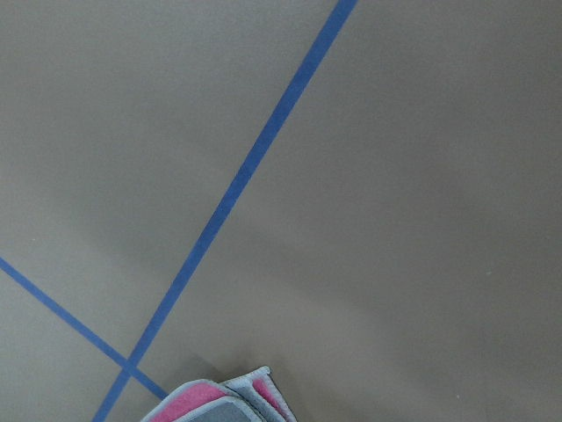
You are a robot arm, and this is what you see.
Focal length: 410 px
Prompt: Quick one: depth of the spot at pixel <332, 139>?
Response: About 260 mm.

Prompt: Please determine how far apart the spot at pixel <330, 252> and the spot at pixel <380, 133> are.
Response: About 85 mm.

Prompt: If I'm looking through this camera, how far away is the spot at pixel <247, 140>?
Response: About 277 mm.

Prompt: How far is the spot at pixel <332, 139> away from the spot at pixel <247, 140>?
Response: About 58 mm.

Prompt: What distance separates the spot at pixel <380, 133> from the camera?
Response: About 251 mm.

